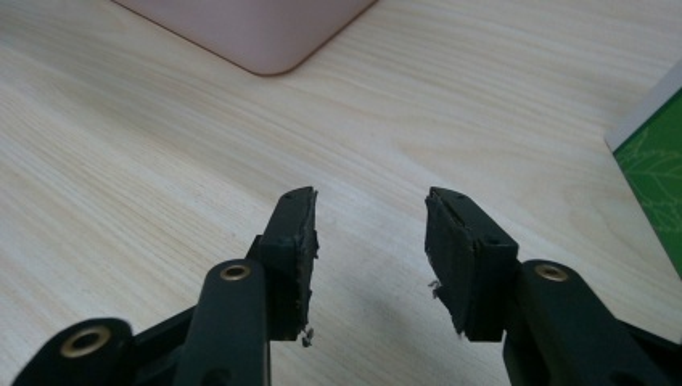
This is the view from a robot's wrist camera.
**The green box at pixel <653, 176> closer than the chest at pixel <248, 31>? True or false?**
true

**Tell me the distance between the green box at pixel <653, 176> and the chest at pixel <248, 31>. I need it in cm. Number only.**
19.3

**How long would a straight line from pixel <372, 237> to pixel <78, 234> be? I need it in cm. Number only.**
12.5

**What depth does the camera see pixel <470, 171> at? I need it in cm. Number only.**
16.3

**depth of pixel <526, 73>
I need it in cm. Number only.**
19.9

